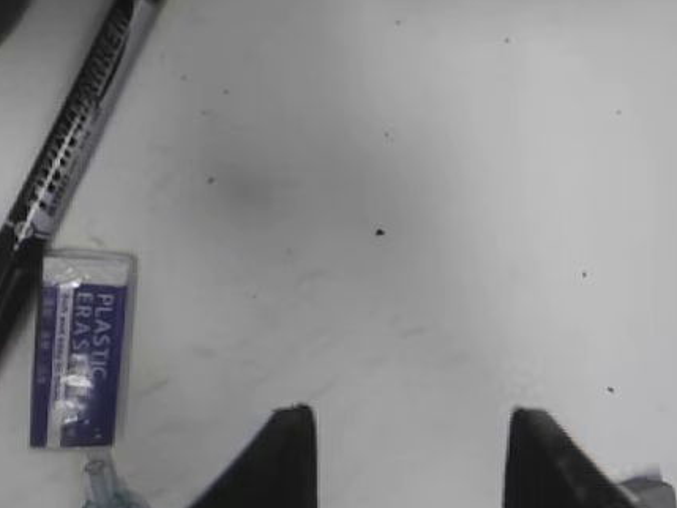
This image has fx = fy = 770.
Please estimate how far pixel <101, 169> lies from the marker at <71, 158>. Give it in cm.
0.9 cm
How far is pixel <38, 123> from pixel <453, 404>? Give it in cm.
14.3 cm
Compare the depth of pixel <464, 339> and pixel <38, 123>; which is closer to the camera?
pixel <38, 123>
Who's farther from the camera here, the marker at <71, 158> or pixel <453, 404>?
pixel <453, 404>
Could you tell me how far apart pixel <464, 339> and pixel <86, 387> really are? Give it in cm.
11.0 cm
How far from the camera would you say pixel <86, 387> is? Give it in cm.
20.3 cm
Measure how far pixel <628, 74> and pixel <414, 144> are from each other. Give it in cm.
7.5 cm
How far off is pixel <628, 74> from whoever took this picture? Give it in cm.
23.9 cm
